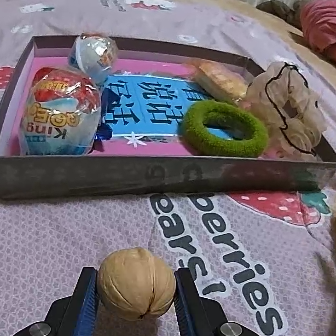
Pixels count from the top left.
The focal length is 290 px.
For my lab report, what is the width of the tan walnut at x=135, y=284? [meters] 0.031 metres
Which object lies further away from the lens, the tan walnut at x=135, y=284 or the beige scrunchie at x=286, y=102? The beige scrunchie
